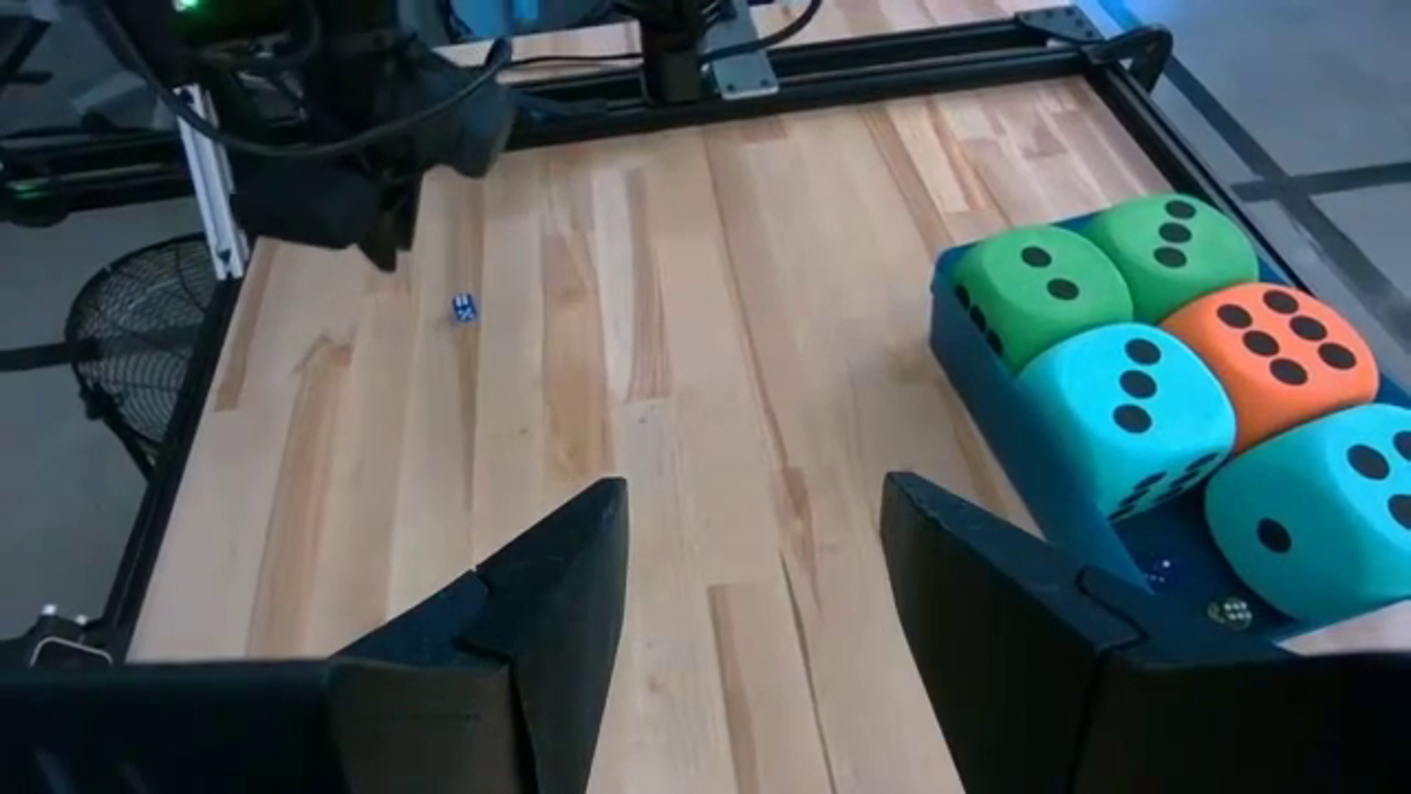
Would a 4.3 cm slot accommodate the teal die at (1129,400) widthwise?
No.
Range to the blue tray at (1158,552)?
38.0 cm.
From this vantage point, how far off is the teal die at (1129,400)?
34.8 cm.
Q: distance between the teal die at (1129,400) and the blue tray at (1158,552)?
9.4 cm.
